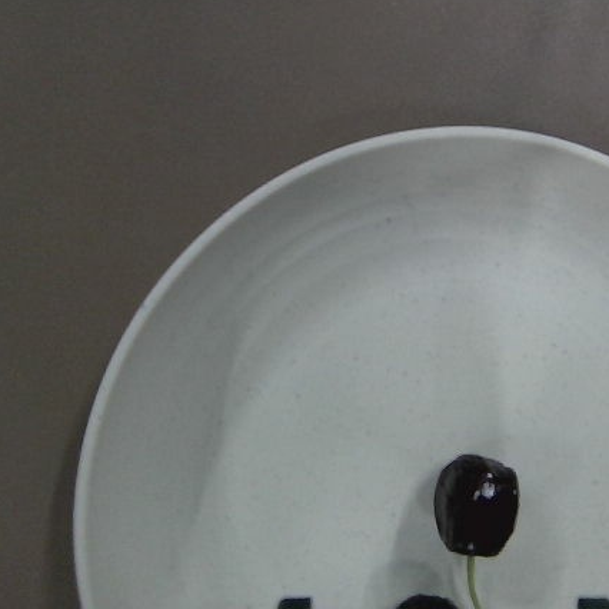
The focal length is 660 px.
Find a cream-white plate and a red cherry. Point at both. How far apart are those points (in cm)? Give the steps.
Cream-white plate: at (213, 352), depth: about 18.2 cm
Red cherry: at (478, 506), depth: about 17.3 cm
Gap in the image plane: about 8.2 cm
Depth gap = 18.2 - 17.3 = 0.9 cm
Straight-line distance = sqrt(gap in the image plane^2 + depth gap^2) = sqrt(8.2^2 + 0.9^2) = 8.2 cm
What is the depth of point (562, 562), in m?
0.196
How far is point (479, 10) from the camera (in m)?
0.206
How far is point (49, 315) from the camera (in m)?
0.189
